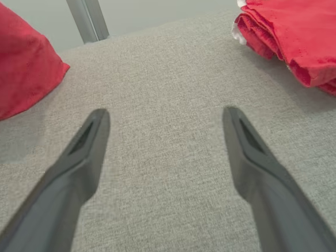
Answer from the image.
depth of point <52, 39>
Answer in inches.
27.7 in
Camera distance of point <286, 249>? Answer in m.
0.066 m
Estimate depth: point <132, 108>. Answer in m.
0.270 m
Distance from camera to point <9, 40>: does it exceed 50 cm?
No
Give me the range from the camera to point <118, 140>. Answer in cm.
24.2 cm
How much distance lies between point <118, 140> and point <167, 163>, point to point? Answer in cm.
4.9 cm
